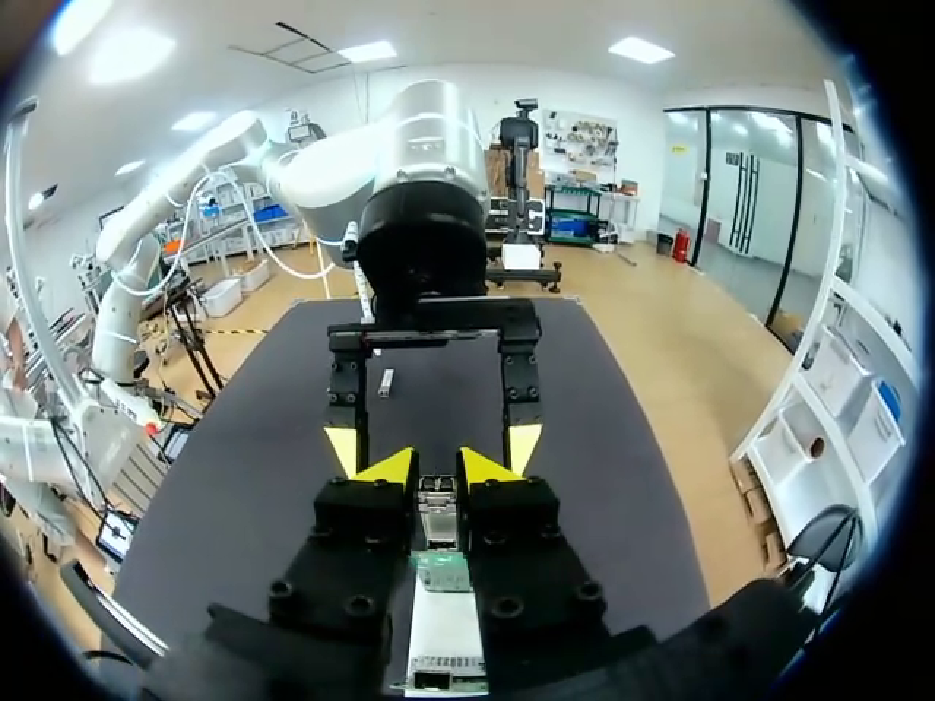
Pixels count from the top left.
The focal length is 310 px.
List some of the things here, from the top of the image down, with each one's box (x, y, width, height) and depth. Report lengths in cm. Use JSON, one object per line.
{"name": "white pegboard", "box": [541, 108, 77, 73], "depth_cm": 304.8}
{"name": "white metal shelf rack", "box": [169, 183, 139, 81], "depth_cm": 375.3}
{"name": "red fire extinguisher", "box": [672, 228, 18, 35], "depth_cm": 305.0}
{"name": "white plastic bin", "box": [240, 260, 30, 32], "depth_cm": 286.2}
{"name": "white plastic bin", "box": [203, 277, 40, 41], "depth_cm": 239.5}

